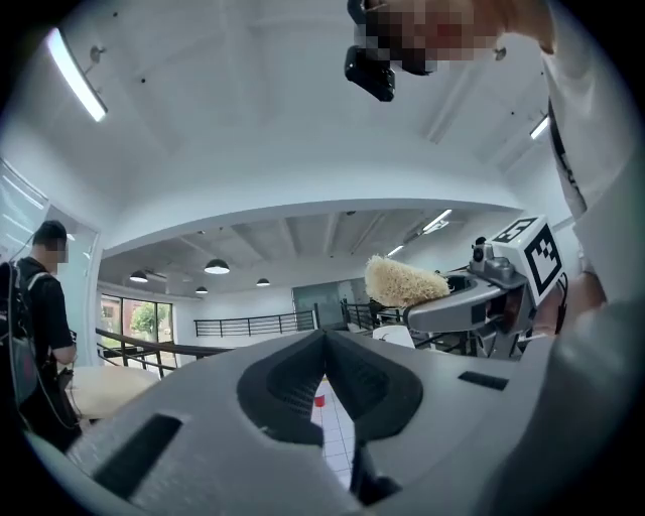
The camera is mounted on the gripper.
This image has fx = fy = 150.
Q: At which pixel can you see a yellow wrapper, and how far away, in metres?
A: I don't see any yellow wrapper in this image.
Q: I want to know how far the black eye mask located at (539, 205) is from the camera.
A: No black eye mask in view, so I can't say.
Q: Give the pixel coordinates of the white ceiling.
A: (253, 132)
